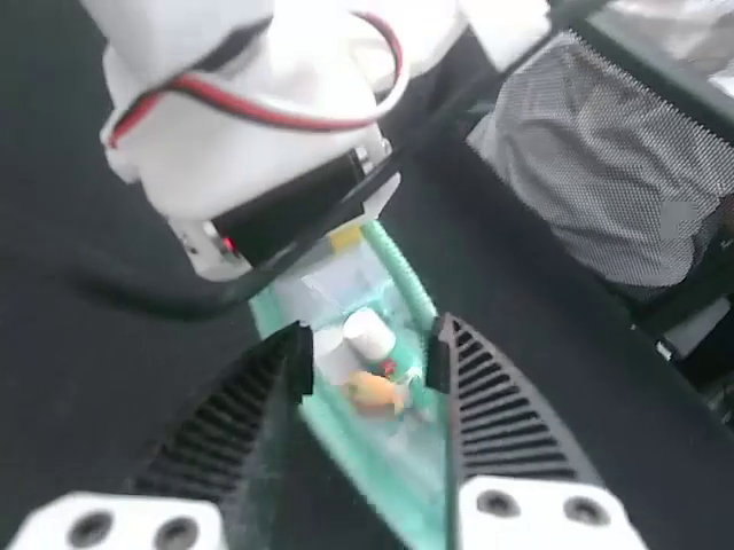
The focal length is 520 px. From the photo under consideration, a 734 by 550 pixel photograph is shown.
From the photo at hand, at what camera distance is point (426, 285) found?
398mm

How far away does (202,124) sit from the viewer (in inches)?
3.82

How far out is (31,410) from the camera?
0.248m

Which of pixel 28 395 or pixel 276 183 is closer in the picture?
pixel 276 183

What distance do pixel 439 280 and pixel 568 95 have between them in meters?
0.321

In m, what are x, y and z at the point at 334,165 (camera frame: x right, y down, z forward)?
(-0.005, -0.021, 0.105)

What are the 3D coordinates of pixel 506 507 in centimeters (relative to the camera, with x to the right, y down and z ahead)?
(2.2, 3.6, 7.8)

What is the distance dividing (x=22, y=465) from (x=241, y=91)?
8.89 inches

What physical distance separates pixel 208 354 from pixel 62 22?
0.343 metres

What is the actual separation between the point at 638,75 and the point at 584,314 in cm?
20.2

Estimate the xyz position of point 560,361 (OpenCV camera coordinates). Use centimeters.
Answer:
(15.2, 7.1, 39.6)

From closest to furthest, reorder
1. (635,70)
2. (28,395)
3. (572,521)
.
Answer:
1. (572,521)
2. (28,395)
3. (635,70)

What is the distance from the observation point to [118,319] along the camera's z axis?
0.961ft

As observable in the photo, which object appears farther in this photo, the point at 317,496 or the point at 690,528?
the point at 690,528

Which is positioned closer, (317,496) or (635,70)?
(317,496)

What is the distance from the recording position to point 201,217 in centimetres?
10.1

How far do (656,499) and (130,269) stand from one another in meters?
0.369

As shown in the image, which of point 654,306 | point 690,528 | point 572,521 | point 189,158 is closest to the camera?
point 572,521

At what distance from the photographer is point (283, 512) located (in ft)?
0.854

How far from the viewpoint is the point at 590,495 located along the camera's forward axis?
0.252 feet

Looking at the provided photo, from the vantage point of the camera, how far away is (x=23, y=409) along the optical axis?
248 mm

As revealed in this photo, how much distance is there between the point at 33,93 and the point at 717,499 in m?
0.569

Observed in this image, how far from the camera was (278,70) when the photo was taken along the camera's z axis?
9.7 cm
